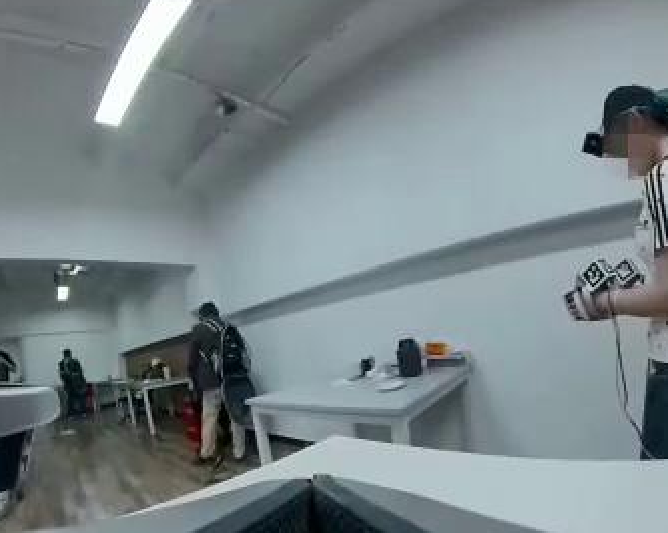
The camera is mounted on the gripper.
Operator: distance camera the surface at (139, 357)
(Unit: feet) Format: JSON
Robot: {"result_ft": 16.8}
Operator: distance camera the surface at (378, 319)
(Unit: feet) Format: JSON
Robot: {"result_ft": 7.2}
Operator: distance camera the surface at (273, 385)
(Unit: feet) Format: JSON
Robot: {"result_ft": 9.3}
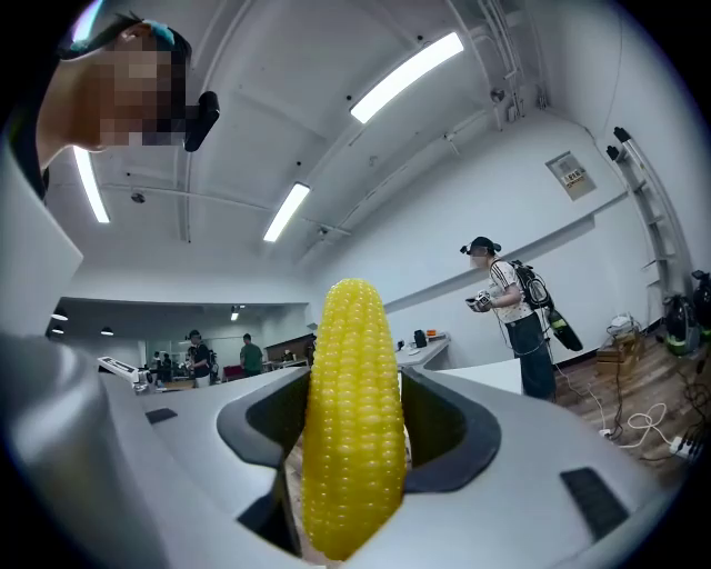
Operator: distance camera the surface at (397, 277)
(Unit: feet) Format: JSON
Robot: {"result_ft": 8.3}
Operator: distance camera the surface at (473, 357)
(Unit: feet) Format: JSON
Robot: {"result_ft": 5.9}
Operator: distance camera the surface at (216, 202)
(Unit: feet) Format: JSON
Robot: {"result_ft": 6.8}
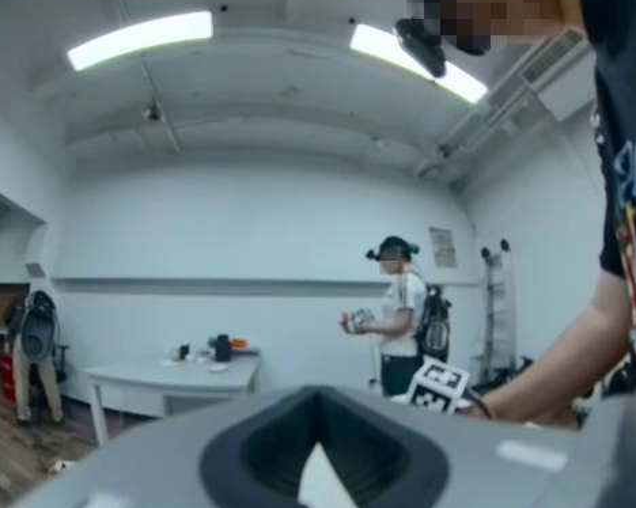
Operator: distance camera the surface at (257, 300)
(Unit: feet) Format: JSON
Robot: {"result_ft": 6.3}
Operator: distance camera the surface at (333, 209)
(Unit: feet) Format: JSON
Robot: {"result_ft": 7.5}
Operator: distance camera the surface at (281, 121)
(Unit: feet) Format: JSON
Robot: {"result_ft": 6.5}
